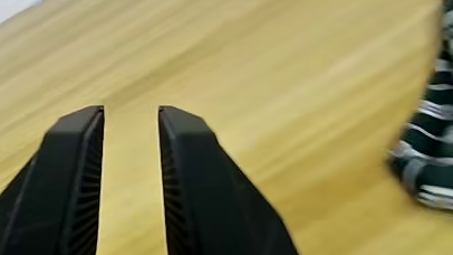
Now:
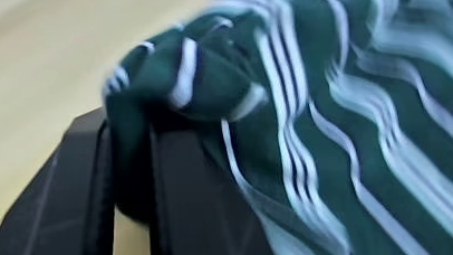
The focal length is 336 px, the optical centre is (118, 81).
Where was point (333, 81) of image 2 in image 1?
out of view
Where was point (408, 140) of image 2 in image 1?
out of view
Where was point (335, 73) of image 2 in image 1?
out of view
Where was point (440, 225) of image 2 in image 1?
out of view
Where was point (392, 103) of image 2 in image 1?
out of view
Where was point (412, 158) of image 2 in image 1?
out of view
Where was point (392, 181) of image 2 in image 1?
out of view
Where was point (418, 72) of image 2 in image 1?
out of view
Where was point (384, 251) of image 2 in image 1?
out of view
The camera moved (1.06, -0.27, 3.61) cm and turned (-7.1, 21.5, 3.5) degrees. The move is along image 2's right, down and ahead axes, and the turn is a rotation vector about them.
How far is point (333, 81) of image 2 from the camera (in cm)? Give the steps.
Match in image 1: out of view, so can't triangulate
Depth ~ 16.4 cm
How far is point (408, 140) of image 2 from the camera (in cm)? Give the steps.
Match in image 1: out of view, so can't triangulate
Depth ~ 14.0 cm
